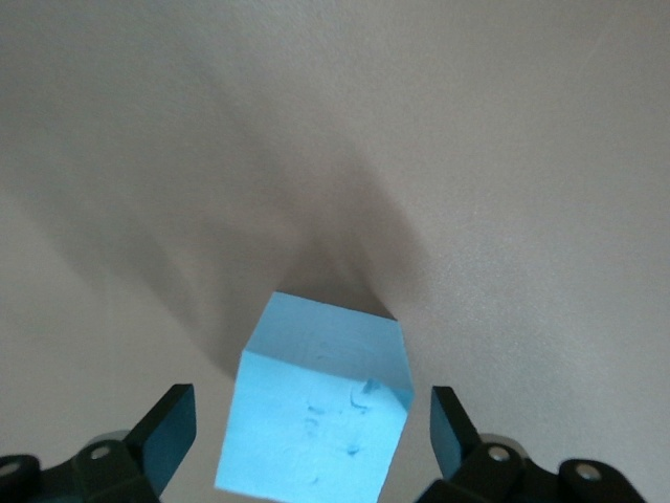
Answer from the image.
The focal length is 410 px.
The light blue cube at x=315, y=409 is located three centimetres from the end effector's fingertips.
